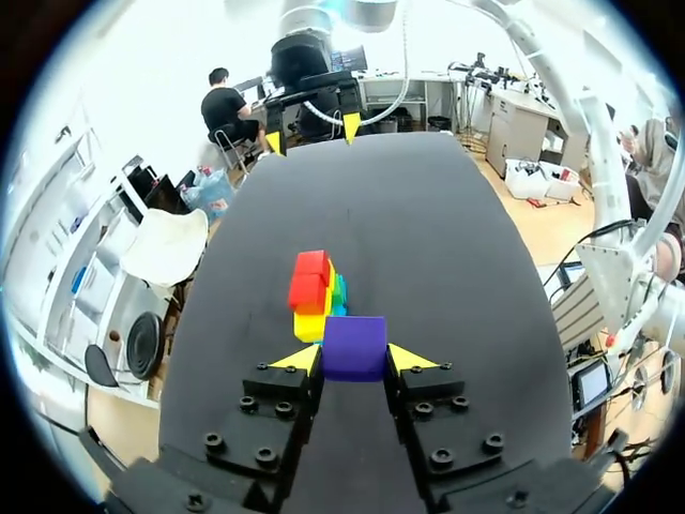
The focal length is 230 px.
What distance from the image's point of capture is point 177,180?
1.682 metres

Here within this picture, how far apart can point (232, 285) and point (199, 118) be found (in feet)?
9.167

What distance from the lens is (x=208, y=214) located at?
1.804 metres

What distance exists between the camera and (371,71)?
1.818 m

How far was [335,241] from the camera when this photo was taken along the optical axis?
1.339ft

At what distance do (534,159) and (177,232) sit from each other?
2.890 metres

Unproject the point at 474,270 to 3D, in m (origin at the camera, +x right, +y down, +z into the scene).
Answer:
(0.196, 0.013, 0.327)

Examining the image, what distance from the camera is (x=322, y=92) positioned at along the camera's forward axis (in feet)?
0.806

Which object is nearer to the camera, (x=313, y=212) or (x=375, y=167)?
(x=313, y=212)

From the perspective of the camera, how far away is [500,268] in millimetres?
319

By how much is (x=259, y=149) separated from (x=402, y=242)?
2.984 metres

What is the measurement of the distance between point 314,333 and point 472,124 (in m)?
2.766

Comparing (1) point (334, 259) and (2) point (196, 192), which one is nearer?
(1) point (334, 259)

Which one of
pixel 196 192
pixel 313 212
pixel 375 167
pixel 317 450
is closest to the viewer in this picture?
pixel 317 450

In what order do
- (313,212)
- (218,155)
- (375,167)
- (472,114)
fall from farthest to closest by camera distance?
(218,155) → (472,114) → (375,167) → (313,212)

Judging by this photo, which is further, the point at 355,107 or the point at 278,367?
the point at 355,107

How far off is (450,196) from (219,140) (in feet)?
7.279

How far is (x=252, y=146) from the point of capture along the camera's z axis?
239.6 cm

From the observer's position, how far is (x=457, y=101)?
1.924 meters

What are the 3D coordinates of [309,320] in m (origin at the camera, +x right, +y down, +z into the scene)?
(-0.044, 0.060, 0.224)

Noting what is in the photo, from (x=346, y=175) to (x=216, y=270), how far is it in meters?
0.381

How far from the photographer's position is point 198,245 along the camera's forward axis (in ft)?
3.715

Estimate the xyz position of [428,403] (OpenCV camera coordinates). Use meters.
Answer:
(0.025, 0.047, 0.062)
